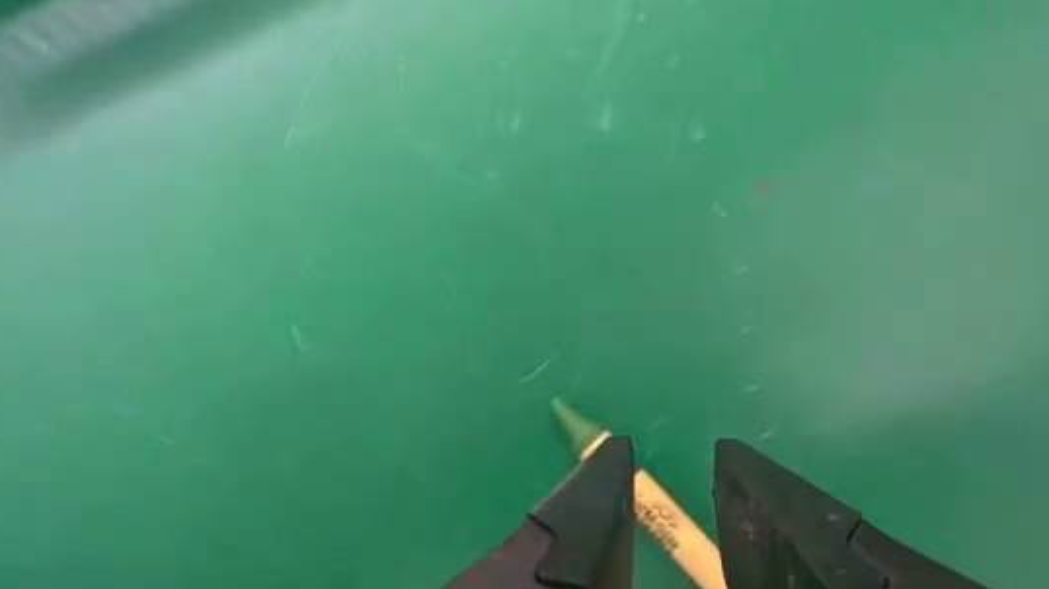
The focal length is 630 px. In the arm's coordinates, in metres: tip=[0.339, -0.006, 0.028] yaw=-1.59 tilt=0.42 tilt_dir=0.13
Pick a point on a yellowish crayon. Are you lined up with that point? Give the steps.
Yellowish crayon: pixel (660, 523)
Where the gripper would land: (673, 449)
Gap right in the image ≈ -0.003 m
Gap up in the image ≈ -0.015 m
Image right, in the arm's axes = (cos(yaw), sin(yaw)) = (cos(-1.59), sin(-1.59)) = (-0.019, -1.000)
Image up, in the arm's axes = (-sin(yaw), cos(yaw)) = (1.000, -0.019)
Move = gap right × image right + gap up × image up = -0.003 × (-0.019, -1.000) + (-0.015) × (1.000, -0.019) = (-0.015, 0.003) m
Target = tip + move = (0.339, -0.006) + (-0.015, 0.003) = (0.324, -0.003) m
Distance to move = √((-0.015)² + 0.003²) = 0.015 m
Lined up (within 0.02 m)? 0.015 < 0.02, so yes
